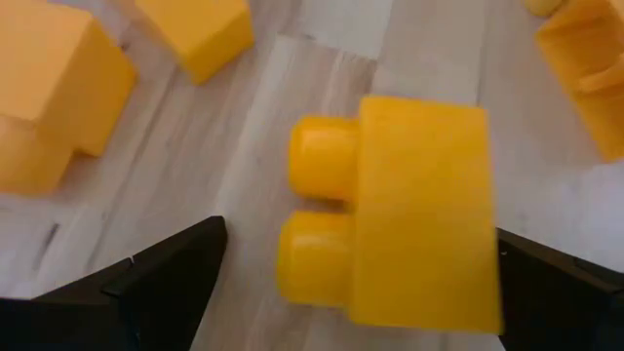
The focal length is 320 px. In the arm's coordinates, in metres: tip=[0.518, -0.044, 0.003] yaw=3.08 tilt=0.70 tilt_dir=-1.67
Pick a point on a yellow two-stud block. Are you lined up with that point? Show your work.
Yellow two-stud block: pixel (409, 224)
Going straight down, the gripper lands at: (343, 233)
Error right in the picture ≈ 0.014 m
Error up in the picture ≈ -0.002 m
Picture right, in the arm's axes = (cos(yaw), sin(yaw)) = (cos(3.08), sin(3.08)) = (-0.998, 0.062)
Picture up, in the arm's axes = (-sin(yaw), cos(yaw)) = (-0.062, -0.998)
Move = error right × picture right + error up × picture up = 0.014 × (-0.998, 0.062) + (-0.002) × (-0.062, -0.998) = (-0.014, 0.003) m
New position = tip + move = (0.518, -0.044) + (-0.014, 0.003) = (0.504, -0.041) m
Distance to move = √((-0.014)² + 0.003²) = 0.014 m
Lined up (within 0.02 m)? 0.014 < 0.02, so yes
